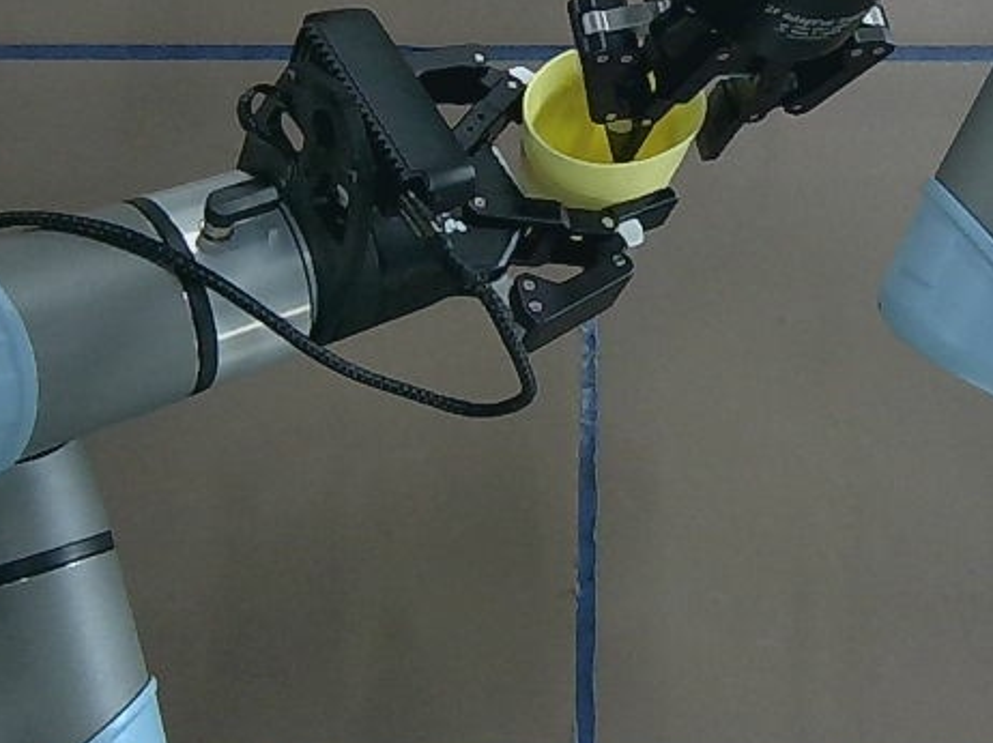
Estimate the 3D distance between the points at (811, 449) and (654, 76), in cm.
28.6
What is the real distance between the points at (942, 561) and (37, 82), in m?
0.586
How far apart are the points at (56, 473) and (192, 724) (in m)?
0.239
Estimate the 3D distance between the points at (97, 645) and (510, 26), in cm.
45.3
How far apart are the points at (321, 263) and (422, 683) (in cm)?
31.0
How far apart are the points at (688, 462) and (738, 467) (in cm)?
2.8
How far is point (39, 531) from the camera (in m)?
0.569
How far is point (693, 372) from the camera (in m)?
0.827
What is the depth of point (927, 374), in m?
0.828
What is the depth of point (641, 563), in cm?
79.1
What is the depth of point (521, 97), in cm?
64.4
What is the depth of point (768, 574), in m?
0.792
